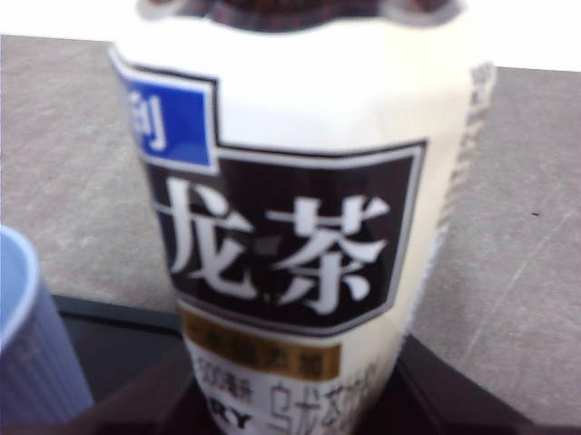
(1) what depth is the spot at pixel (x=192, y=89) at
No need to be exact. Tell me briefly.
Solution: 2in or so.
(2) what depth is the spot at pixel (x=513, y=287) at
No need to be exact. Tell me briefly.
Solution: 10in or so.
(3) what depth is the spot at pixel (x=92, y=85) at
No need to be exact. Tell me briefly.
Solution: 18in or so.
(4) what depth is the spot at pixel (x=104, y=227) at
No need to be exact. Tell me briefly.
Solution: 11in or so.
(5) what depth is the spot at pixel (x=320, y=30) at
No need to be exact. Tell me briefly.
Solution: 2in or so.
(6) what depth is the spot at pixel (x=101, y=32) at
No need to be exact. Tell me briefly.
Solution: 21in or so.
